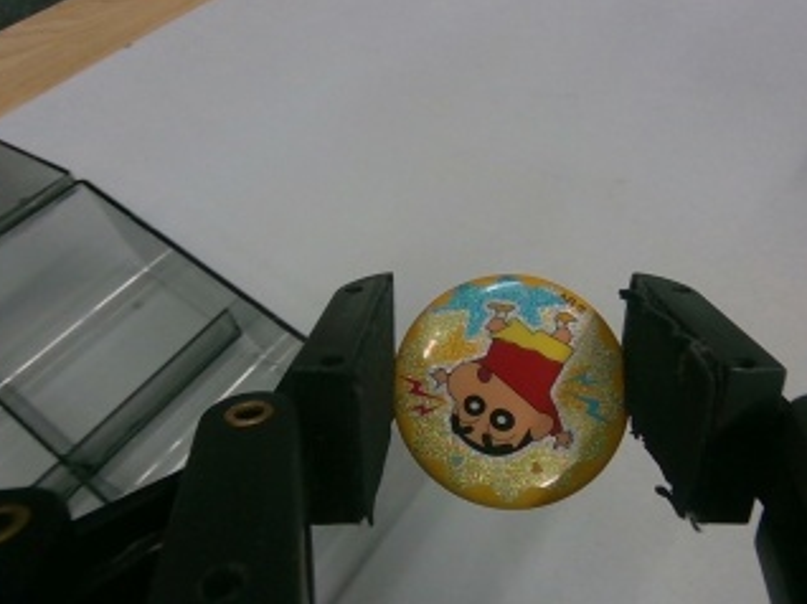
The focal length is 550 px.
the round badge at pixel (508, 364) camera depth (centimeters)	9
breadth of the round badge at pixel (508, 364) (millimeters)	36
